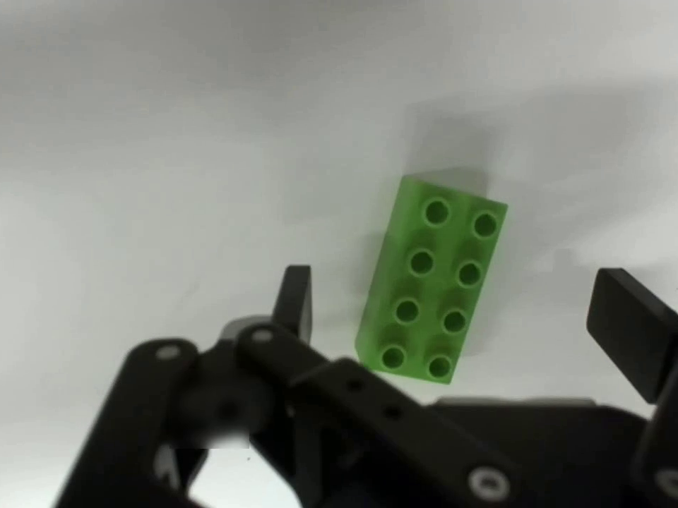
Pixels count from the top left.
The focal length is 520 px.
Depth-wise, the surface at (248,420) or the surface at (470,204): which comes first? surface at (248,420)
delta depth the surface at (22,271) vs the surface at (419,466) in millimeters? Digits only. 111
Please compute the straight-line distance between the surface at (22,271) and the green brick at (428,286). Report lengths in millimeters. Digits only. 140
